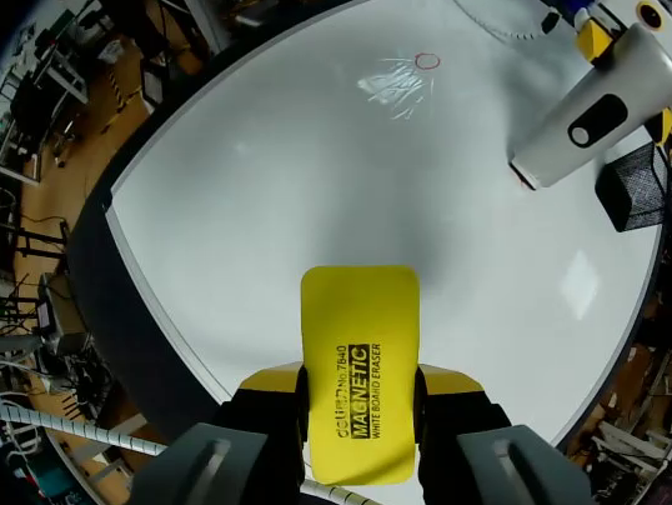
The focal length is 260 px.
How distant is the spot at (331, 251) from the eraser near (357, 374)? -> approximately 122 millimeters
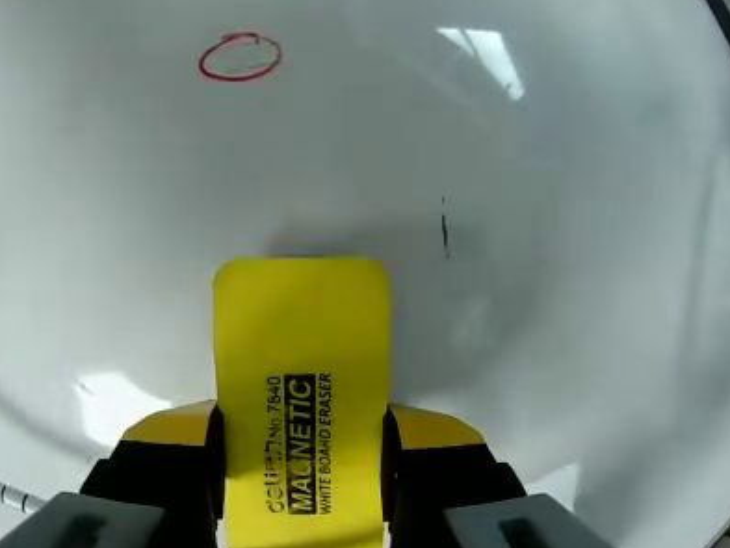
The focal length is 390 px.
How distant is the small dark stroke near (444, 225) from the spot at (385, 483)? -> approximately 96 millimeters
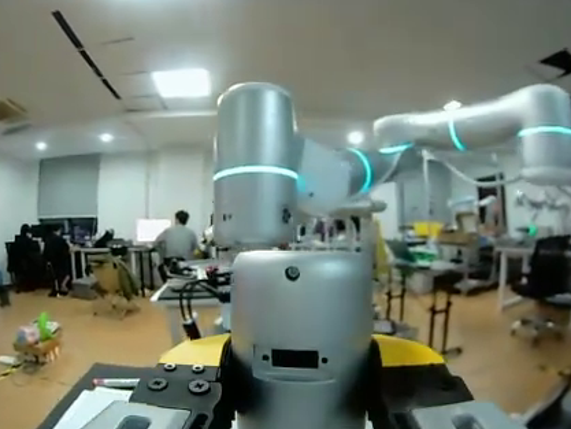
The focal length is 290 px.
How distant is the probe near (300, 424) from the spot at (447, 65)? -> approximately 3214 millimeters
